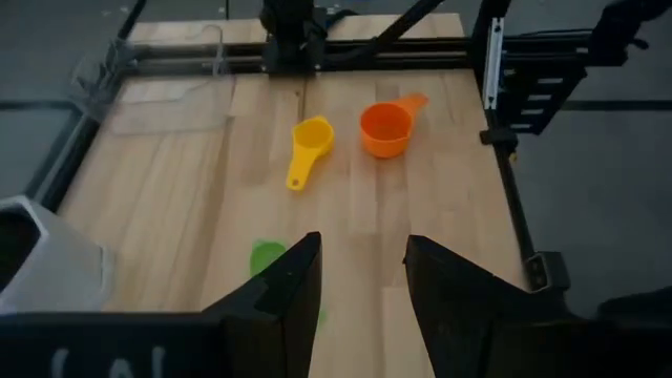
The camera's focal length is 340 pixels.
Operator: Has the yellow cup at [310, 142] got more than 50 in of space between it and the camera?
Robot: no
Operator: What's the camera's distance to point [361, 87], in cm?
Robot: 67.1 cm
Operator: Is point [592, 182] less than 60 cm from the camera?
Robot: no
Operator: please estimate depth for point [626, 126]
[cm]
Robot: 171.3 cm
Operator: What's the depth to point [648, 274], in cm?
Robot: 132.3 cm
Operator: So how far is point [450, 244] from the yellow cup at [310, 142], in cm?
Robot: 27.8 cm
